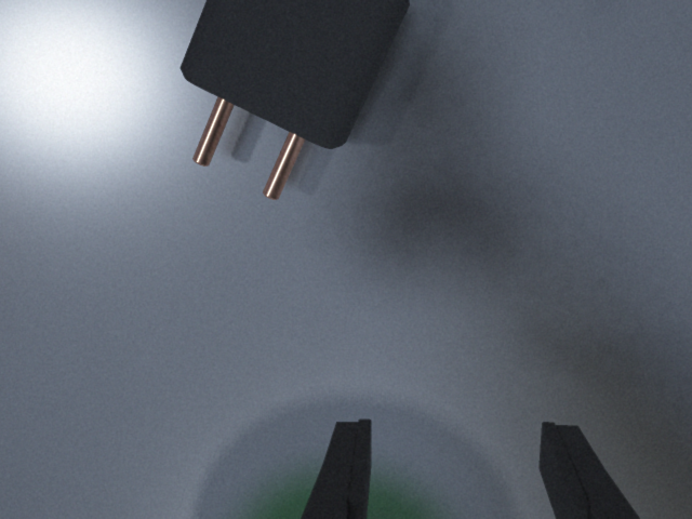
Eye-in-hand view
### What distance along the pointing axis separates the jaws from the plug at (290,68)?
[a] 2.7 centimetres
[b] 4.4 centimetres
b

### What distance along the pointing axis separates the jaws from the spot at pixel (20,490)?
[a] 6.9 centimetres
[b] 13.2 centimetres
a

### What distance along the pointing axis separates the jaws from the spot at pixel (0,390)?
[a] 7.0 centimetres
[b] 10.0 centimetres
a

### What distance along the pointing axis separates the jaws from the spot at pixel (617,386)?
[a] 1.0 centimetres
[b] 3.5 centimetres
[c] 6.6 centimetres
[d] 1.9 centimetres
c

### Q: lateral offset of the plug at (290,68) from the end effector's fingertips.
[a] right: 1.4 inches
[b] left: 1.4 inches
b

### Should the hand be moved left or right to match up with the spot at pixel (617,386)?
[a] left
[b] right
b

